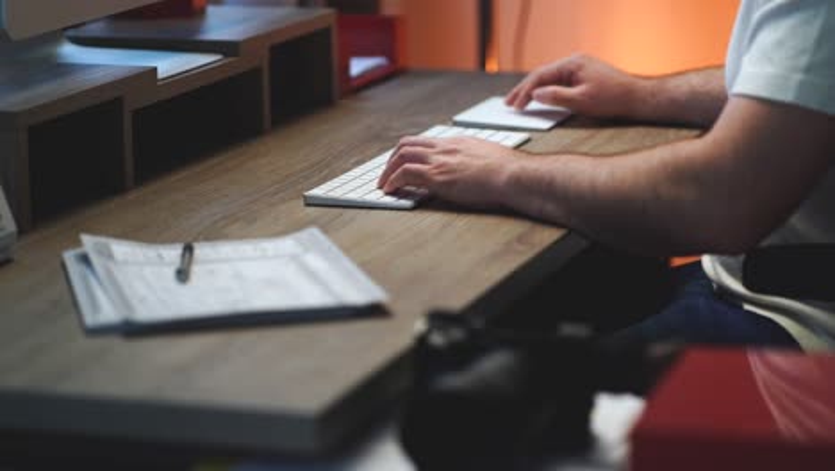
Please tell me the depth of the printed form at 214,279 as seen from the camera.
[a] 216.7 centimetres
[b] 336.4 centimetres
a
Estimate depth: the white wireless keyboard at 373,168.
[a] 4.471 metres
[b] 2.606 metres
b
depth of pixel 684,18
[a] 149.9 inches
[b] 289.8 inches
a
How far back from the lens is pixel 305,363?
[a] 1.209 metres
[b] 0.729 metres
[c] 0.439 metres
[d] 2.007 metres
d
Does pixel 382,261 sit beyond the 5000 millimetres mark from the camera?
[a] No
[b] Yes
a
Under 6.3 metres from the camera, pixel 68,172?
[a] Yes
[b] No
a
